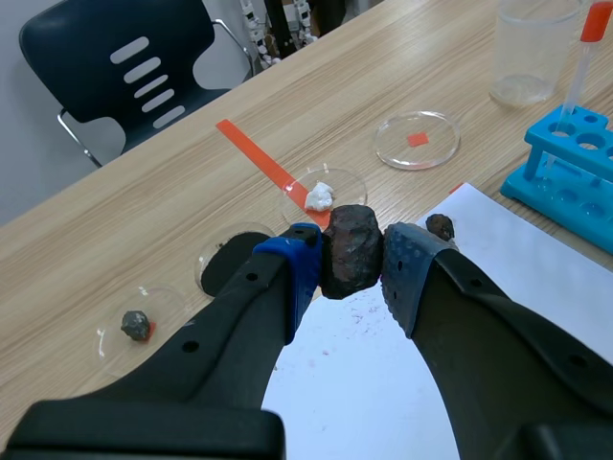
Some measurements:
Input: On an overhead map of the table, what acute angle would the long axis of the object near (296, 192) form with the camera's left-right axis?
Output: 56 deg
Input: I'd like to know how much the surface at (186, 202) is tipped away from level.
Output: 0 deg
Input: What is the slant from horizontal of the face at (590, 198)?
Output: 3 deg
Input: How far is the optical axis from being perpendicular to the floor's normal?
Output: 50 deg
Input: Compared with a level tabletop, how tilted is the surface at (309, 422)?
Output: 1 deg
